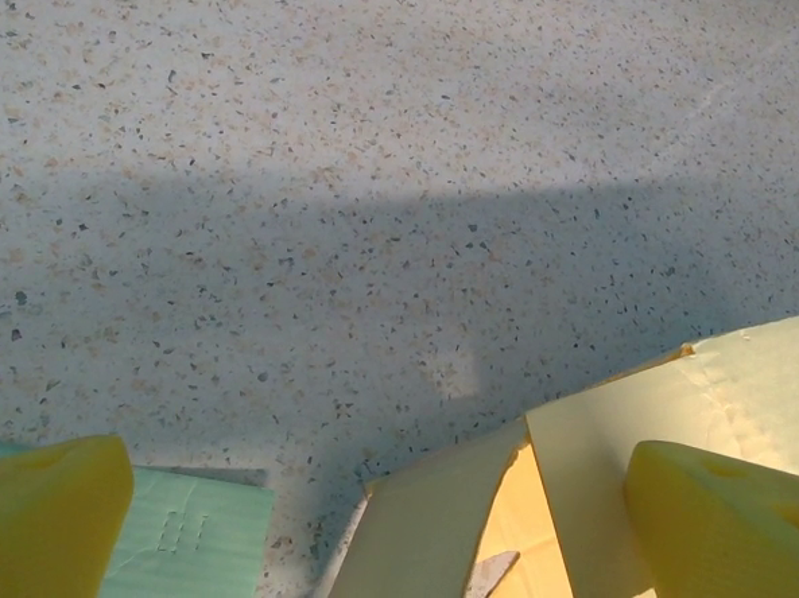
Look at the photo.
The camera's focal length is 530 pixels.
offset from gripper axis to the green sheet at (194,531) (centimeters): 5.4 to the left; 6.6 down
camera range to the green sheet at (194,531) (centimeters): 15.6
